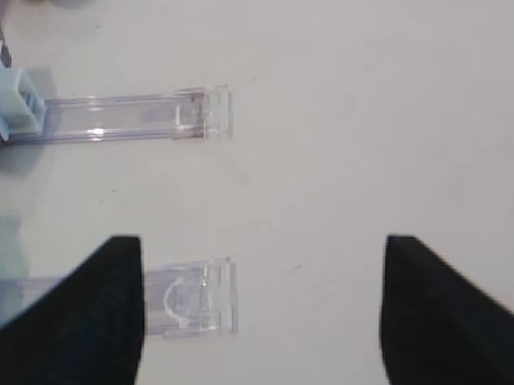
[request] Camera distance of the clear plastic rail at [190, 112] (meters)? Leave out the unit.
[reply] 0.410
